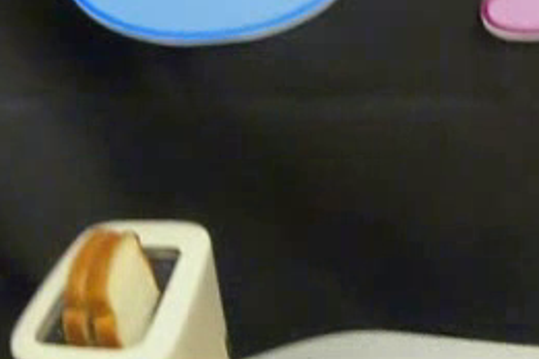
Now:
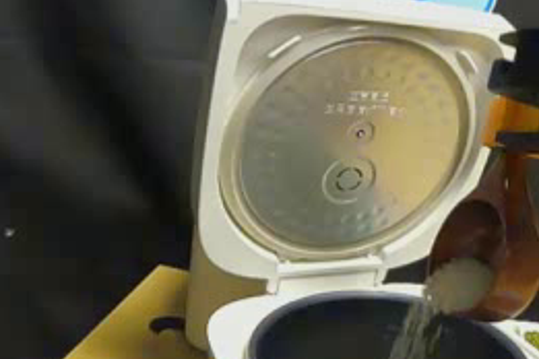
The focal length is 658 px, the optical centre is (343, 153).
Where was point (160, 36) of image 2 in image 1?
out of view
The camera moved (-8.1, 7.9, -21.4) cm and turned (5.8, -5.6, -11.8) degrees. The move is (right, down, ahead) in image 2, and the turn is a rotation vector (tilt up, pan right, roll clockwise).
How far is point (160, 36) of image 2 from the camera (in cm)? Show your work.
Same point in image 1: out of view, so can't triangulate
Depth by eye ≈ 80.2 cm
